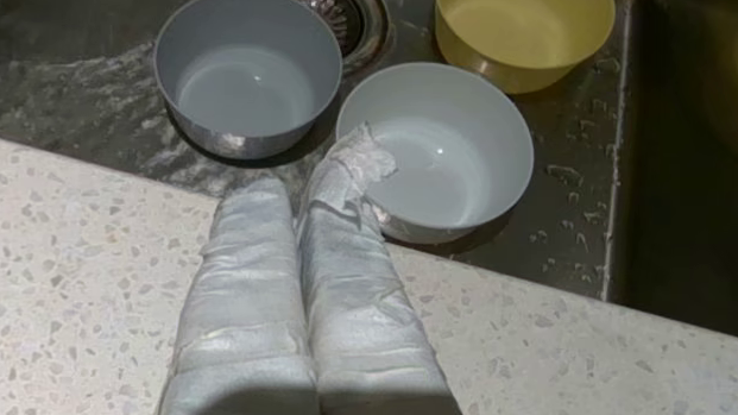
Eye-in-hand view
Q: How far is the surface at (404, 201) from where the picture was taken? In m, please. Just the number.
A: 0.495
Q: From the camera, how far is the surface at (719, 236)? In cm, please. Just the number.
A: 43.3
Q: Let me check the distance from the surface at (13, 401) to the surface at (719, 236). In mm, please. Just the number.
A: 364
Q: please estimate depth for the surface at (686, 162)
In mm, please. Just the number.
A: 494
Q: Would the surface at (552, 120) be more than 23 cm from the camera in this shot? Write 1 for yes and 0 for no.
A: 1
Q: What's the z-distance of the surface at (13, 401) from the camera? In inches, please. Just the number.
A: 7.8
